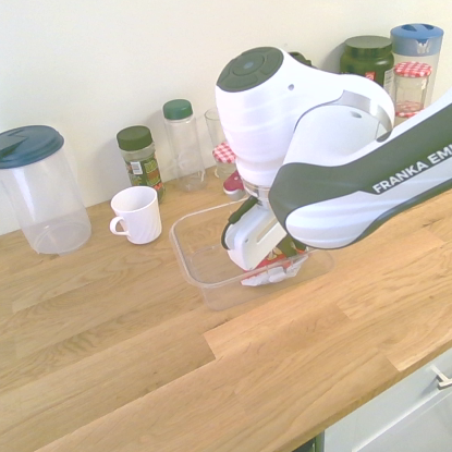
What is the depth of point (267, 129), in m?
0.418
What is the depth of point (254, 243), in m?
0.539
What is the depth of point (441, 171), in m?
0.307
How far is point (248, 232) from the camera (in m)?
0.518
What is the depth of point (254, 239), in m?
0.534
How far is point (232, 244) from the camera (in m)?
0.529
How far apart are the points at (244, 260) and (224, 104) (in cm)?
21.0
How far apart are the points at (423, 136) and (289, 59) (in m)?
0.169
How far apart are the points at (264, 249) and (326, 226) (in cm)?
21.3
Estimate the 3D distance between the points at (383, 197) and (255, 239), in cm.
23.5
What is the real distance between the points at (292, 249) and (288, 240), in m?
0.032
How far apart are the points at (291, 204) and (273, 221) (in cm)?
19.0
